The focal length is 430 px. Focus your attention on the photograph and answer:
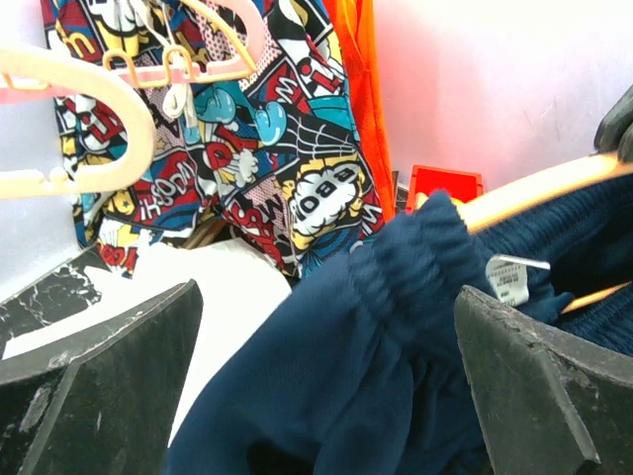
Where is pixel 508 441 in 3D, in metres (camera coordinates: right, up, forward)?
(0.048, -0.050, 0.103)

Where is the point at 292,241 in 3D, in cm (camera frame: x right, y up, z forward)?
(-3.3, -0.6, 58.7)

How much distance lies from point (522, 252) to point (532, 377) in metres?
0.150

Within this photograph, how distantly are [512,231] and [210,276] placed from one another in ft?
1.468

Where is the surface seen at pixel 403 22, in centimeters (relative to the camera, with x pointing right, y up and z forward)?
(14.0, 34.6, 68.3)

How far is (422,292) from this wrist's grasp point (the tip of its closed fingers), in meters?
0.034

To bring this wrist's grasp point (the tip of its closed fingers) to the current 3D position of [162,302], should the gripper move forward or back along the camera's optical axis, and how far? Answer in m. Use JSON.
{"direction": "back", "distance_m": 0.028}

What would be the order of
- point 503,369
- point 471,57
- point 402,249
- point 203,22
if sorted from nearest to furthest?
point 503,369
point 402,249
point 203,22
point 471,57

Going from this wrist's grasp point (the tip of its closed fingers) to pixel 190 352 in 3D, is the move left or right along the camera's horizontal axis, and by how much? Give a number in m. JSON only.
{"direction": "left", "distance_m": 0.044}

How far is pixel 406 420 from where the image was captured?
166 mm

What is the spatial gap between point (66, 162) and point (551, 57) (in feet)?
2.404

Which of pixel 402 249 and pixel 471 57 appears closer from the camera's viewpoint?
pixel 402 249

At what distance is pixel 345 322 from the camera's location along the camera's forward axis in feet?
0.492

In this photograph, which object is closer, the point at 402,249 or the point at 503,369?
the point at 503,369

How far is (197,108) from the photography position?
0.546 m

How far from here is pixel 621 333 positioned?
0.711ft

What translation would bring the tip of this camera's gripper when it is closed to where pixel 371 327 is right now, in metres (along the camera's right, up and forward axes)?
(0.016, -0.012, 0.000)

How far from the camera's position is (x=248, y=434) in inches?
6.63

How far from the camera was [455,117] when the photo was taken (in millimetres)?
722

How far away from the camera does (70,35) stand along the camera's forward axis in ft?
1.799

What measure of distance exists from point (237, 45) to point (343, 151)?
16.4 centimetres

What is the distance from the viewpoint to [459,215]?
142 millimetres

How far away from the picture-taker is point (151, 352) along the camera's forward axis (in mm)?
111

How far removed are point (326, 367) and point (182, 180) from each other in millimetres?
551

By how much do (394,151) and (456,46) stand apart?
0.234 m

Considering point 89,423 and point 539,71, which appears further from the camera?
point 539,71

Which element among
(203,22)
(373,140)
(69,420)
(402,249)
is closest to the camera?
(69,420)
